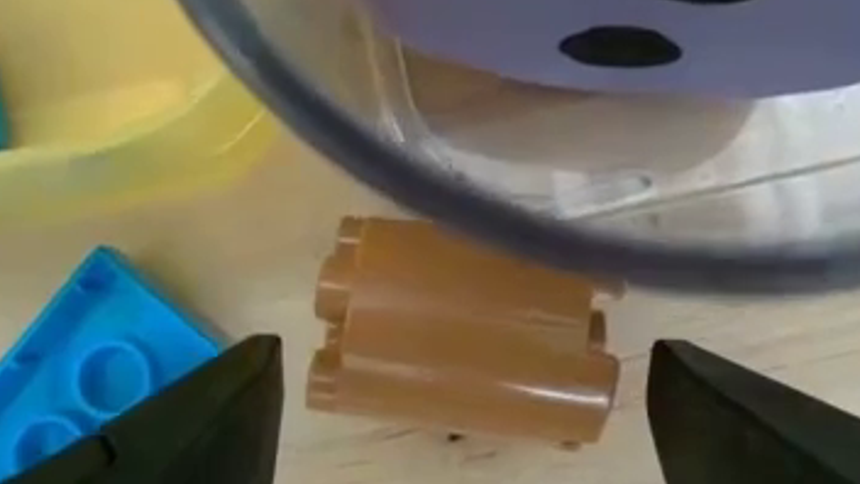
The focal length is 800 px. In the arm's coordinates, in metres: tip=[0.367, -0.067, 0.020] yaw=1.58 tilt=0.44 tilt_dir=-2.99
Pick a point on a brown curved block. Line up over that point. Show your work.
Brown curved block: pixel (460, 350)
Spot straight below the gripper: (469, 367)
Gap right in the image ~ -0.002 m
Gap up in the image ~ 0.002 m
Image right, in the arm's axes = (cos(yaw), sin(yaw)) = (cos(1.58), sin(1.58)) = (-0.009, 1.000)
Image up, in the arm's axes = (-sin(yaw), cos(yaw)) = (-1.000, -0.009)
Move = gap right * image right + gap up * image up = -0.002 * (-0.009, 1.000) + 0.002 * (-1.000, -0.009) = (-0.002, -0.002) m
New position = tip + move = (0.367, -0.067) + (-0.002, -0.002) = (0.365, -0.069) m
Distance to move = sqrt((-0.002)**2 + (-0.002)**2) = 0.003 m
Lined up before the move (within 0.02 m)? 0.003 < 0.02, so yes
